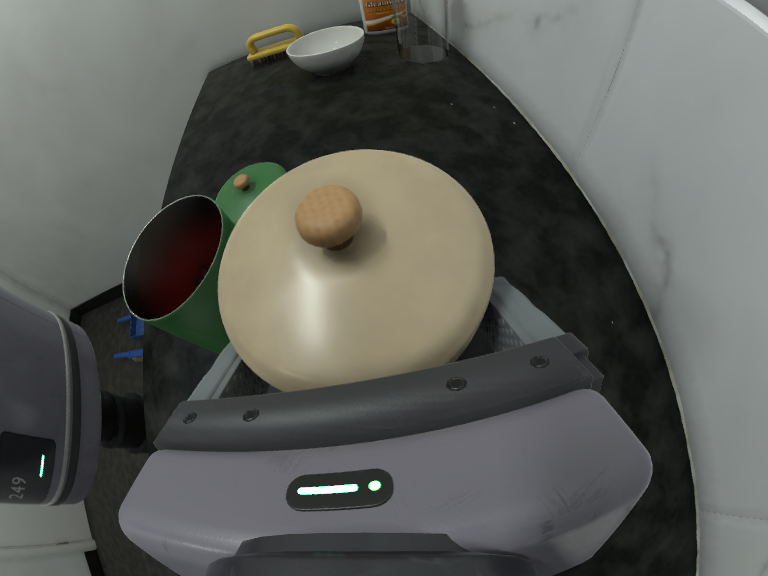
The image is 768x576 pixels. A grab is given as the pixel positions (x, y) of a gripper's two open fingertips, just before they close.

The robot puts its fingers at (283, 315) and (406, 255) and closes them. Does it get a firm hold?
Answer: No

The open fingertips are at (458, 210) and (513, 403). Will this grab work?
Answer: No

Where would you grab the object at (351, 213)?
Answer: [[280, 264], [394, 211]]

